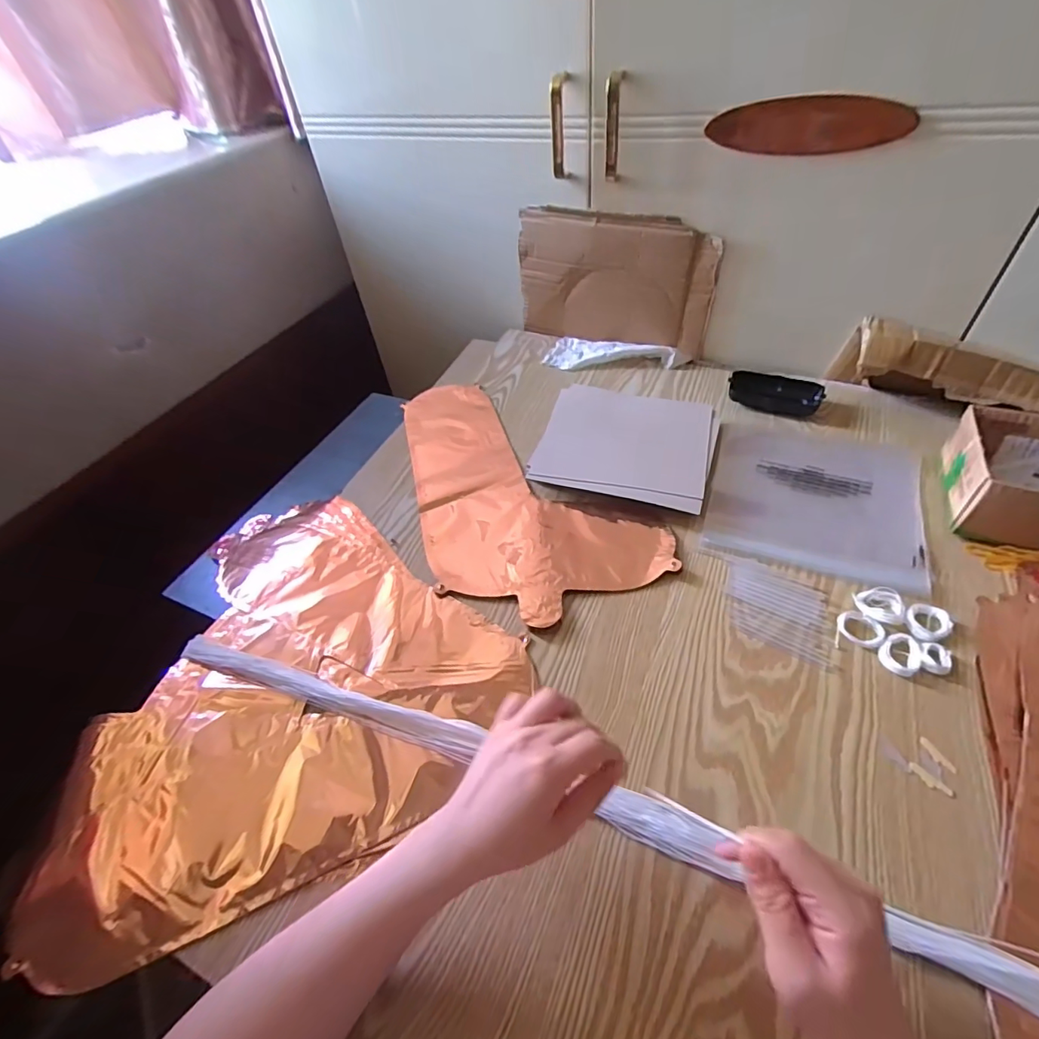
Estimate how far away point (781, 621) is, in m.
0.458
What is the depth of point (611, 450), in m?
0.602
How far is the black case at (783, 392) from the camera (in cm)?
64.8
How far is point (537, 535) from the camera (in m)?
0.595
